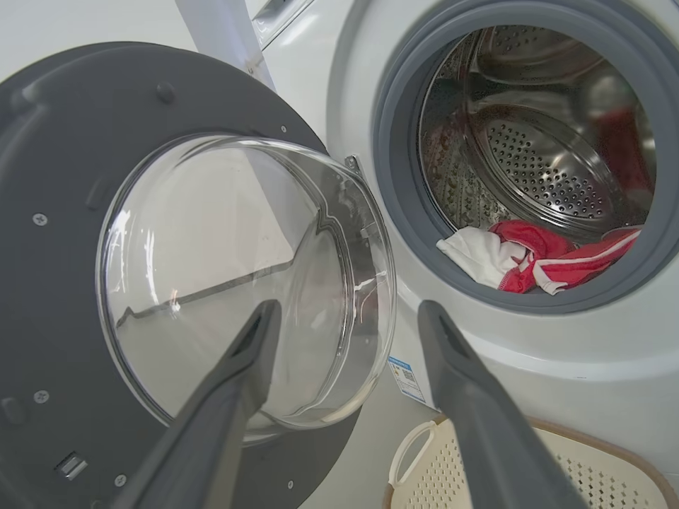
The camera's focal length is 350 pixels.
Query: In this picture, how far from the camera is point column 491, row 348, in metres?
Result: Roughly 0.443 metres from the viewpoint.
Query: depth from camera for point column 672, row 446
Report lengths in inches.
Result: The camera is 12.3 inches from point column 672, row 446.
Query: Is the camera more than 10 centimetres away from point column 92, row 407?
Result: Yep.
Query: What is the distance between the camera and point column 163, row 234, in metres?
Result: 0.232 metres or so.
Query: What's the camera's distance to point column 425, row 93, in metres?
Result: 0.402 metres from the camera.
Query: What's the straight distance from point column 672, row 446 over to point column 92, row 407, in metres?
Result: ~0.479 metres
